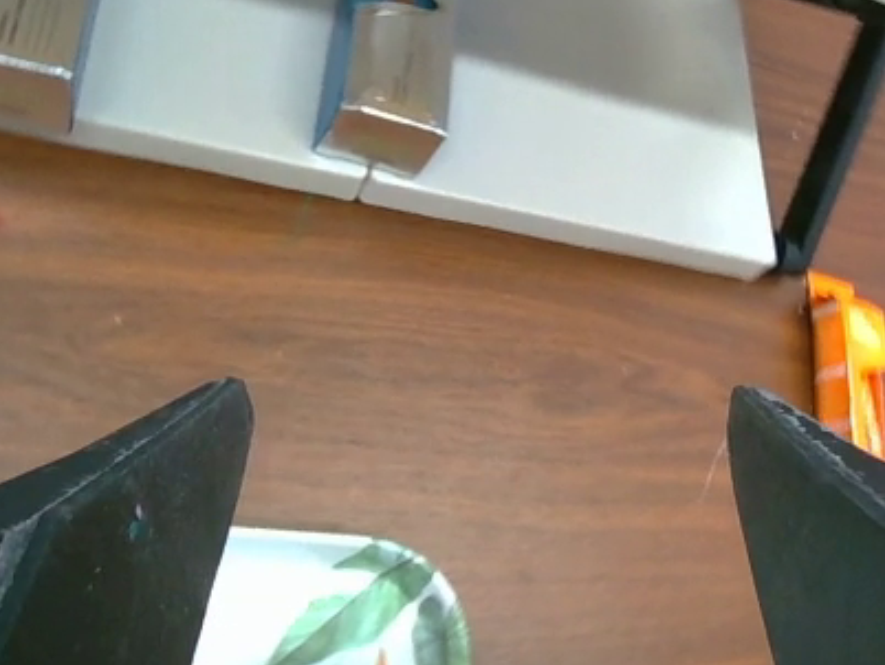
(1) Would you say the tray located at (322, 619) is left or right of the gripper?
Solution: left
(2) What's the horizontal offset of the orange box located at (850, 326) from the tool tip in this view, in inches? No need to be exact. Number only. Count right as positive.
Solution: 7
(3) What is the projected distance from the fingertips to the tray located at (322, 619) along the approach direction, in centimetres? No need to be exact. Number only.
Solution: 4
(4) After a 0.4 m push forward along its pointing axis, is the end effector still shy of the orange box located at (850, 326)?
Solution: no
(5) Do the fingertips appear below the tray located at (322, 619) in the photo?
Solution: no
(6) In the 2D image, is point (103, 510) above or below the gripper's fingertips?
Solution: below
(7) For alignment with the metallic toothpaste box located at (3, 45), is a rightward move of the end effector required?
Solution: no
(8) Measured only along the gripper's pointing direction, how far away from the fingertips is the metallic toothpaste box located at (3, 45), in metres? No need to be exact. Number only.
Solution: 0.17
